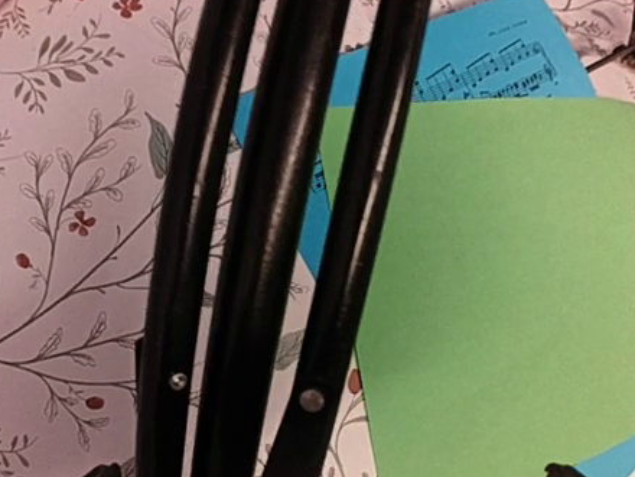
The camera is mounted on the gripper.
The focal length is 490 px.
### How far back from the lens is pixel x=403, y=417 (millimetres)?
216 millimetres

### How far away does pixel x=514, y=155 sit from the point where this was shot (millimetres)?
257 millimetres

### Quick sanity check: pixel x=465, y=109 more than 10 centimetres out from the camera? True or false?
True

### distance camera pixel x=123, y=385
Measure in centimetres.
19.5 centimetres

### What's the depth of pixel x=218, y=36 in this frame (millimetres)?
97 millimetres

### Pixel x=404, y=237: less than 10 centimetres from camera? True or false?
False

